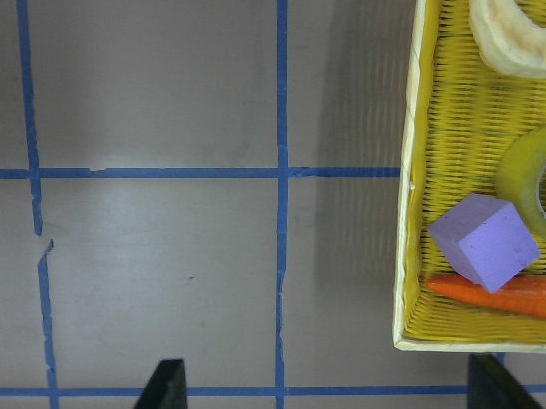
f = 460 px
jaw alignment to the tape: Right by 7.8 inches, up by 2.6 inches.
